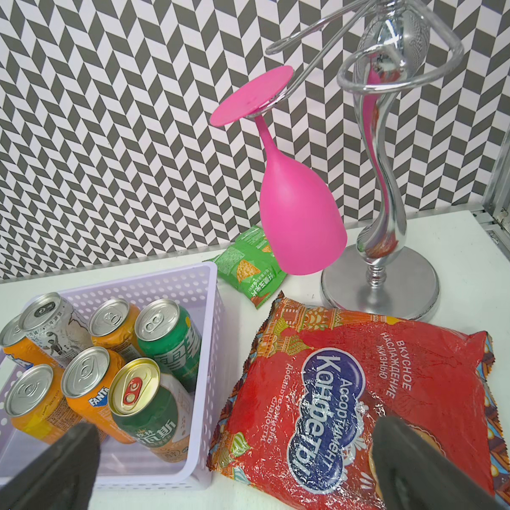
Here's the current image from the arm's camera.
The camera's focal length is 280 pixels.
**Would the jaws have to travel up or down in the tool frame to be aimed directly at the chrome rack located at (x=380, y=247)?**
Down

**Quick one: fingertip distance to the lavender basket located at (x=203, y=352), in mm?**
225 mm

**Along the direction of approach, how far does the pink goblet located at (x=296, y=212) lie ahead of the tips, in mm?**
203 mm

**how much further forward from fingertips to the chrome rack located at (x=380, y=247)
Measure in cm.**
24.8 cm

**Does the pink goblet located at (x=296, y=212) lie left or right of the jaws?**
Right

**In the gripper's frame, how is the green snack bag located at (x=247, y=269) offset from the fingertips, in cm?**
4.3 cm right; 12.0 cm down; 34.7 cm forward

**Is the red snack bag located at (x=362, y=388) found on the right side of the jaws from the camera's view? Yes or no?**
Yes

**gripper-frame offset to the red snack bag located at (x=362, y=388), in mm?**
137 mm right; 133 mm down; 138 mm forward

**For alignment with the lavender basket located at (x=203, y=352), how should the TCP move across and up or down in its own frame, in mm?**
19 mm left; 132 mm down

